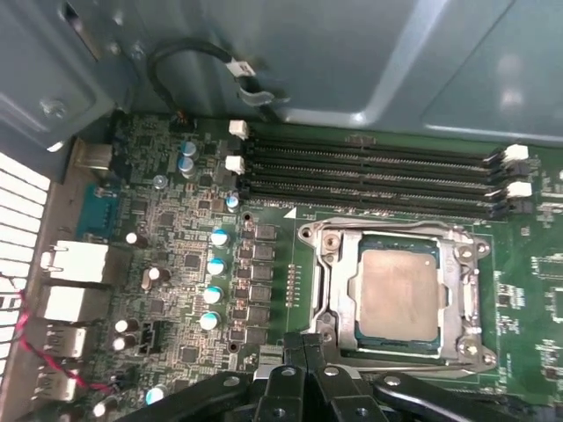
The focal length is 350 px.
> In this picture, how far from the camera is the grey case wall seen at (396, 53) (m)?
0.145 metres or so.
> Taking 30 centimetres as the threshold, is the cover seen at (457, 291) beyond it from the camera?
Nope.
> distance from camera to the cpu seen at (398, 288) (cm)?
Looks like 17.2 centimetres.
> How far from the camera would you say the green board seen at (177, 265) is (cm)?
I'd estimate 18.1 centimetres.
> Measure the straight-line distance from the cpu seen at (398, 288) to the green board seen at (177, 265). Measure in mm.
About 112 millimetres apart.
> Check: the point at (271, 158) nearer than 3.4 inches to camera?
Nope.
